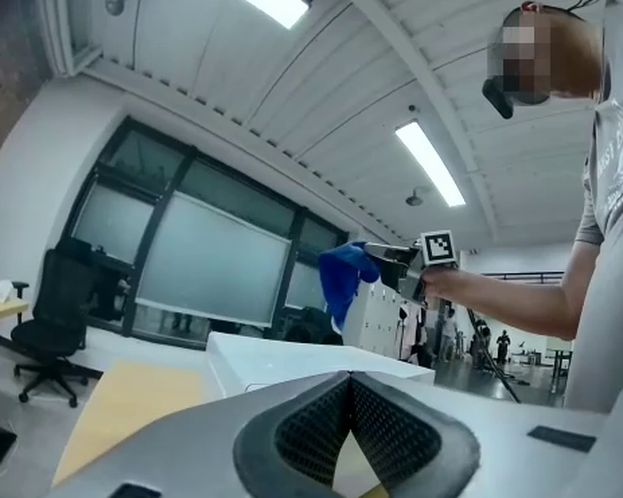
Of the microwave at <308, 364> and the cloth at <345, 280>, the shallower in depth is the microwave.
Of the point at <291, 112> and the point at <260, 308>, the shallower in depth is the point at <291, 112>.
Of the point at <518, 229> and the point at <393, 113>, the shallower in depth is the point at <393, 113>.
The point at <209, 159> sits 2.56 m from the camera.
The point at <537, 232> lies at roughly 1.98 m from the camera.
